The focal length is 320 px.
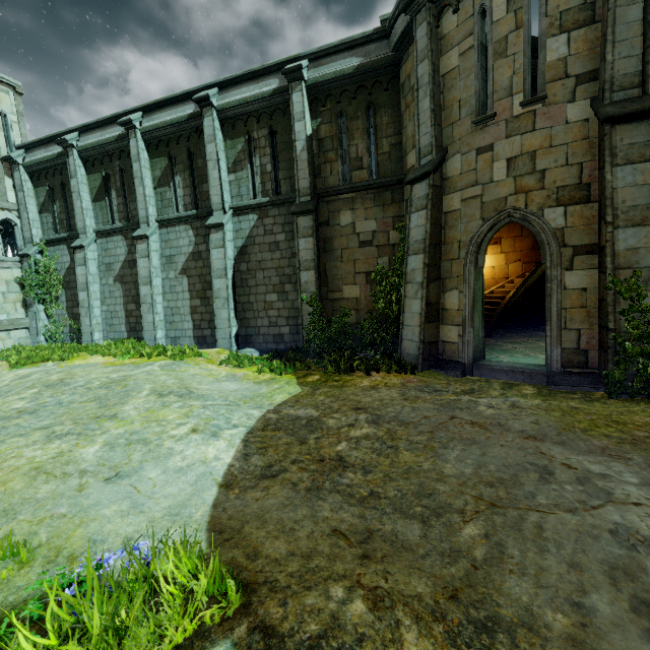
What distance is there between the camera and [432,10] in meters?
8.33

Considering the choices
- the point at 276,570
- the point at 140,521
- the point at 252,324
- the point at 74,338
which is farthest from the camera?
the point at 74,338

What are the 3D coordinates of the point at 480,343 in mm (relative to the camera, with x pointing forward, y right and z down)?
(8703, 4175, 503)

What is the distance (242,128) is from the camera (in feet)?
40.2

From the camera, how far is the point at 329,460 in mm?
4504

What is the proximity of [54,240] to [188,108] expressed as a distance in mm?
9627

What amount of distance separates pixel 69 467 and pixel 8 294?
665 inches

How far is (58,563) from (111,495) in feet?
2.87

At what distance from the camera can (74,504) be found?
361cm

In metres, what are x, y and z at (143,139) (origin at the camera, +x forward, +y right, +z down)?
(13.51, -7.53, -7.70)

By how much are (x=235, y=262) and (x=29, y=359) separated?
8317mm

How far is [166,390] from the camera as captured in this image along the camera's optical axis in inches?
286

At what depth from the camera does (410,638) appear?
2.08 metres

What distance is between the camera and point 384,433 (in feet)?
17.4

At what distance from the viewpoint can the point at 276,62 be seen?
37.0 ft

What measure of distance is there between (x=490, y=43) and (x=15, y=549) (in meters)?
11.8

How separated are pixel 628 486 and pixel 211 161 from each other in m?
14.1

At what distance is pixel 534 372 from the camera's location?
7.51 meters

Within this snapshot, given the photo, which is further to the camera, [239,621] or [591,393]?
[591,393]

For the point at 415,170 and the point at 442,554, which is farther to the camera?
the point at 415,170

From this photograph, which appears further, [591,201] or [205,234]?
[205,234]

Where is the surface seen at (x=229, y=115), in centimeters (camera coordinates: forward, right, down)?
(1222, -361, -788)

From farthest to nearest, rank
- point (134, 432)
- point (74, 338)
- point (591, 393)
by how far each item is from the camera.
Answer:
point (74, 338) → point (591, 393) → point (134, 432)
